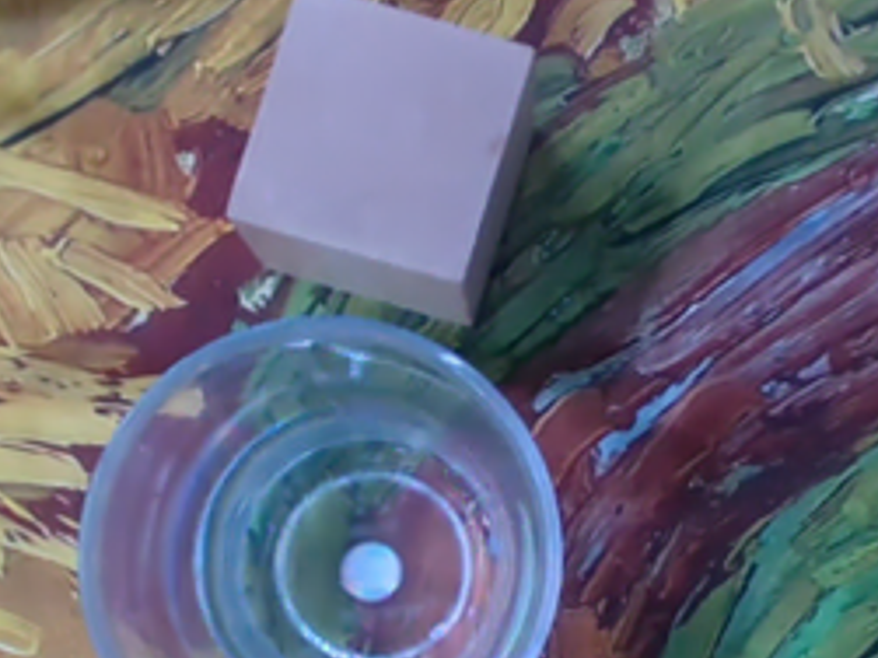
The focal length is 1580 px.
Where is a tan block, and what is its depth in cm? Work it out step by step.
Position in the image: (383, 159)
Endpoints: (259, 114), (510, 191)
Size in the image = sqrt((510 - 259)^2 + (191 - 114)^2) = 263 px
True size ≈ 6.1 cm
Distance = focal length * true size / size in the image = 1580 * 6.1 / 263 = 36.6 cm
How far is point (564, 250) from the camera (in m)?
0.43
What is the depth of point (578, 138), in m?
0.43
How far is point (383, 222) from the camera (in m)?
0.37
